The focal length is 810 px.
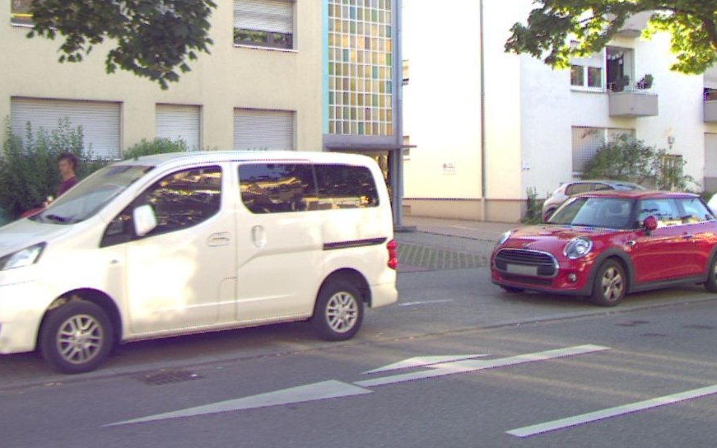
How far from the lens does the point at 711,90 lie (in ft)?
109

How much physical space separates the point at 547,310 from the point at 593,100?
2096cm

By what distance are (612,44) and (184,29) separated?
26.0 metres

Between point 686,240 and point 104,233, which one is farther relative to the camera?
point 686,240

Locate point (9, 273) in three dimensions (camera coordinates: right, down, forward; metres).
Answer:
(-2.79, 0.39, 6.22)

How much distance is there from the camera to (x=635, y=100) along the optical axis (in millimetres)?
29621

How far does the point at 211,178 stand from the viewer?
7.45 metres

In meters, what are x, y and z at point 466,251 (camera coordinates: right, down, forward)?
(2.06, 0.50, 16.44)

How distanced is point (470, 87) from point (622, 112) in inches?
238

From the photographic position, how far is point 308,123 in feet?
69.2

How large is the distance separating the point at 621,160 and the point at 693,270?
16.6 m

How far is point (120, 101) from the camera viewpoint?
17801 millimetres

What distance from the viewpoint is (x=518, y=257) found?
36.8ft

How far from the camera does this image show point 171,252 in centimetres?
703

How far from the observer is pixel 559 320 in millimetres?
9366

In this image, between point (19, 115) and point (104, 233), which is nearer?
point (104, 233)

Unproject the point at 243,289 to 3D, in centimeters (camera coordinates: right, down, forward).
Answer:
(-108, 58, 752)

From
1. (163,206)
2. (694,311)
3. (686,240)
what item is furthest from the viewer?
(686,240)

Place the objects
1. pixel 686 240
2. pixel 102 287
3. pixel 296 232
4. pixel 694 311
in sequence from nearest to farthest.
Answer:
pixel 102 287 < pixel 296 232 < pixel 694 311 < pixel 686 240

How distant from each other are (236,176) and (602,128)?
2468 centimetres

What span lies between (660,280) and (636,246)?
180cm

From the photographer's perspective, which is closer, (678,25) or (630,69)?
(678,25)

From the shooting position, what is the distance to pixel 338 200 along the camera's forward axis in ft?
26.6
